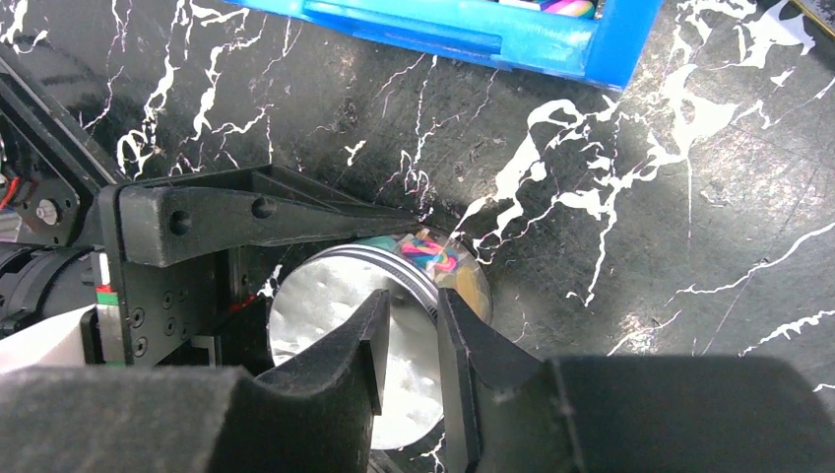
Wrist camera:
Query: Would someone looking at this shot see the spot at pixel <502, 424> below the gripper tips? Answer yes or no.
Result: Yes.
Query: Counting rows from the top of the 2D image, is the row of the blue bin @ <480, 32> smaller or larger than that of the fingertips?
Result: Smaller.
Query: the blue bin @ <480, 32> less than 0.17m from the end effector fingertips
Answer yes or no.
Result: Yes.
